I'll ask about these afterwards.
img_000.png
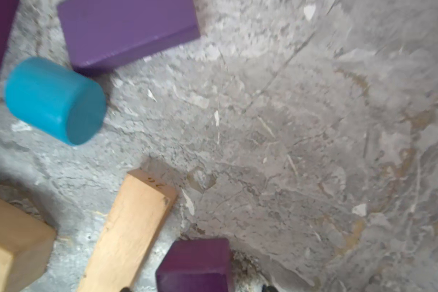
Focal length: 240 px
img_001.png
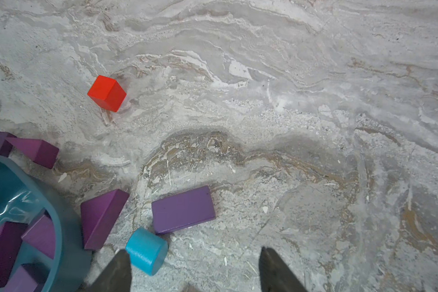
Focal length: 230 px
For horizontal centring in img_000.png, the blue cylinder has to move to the right.
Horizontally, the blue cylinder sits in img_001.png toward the left.
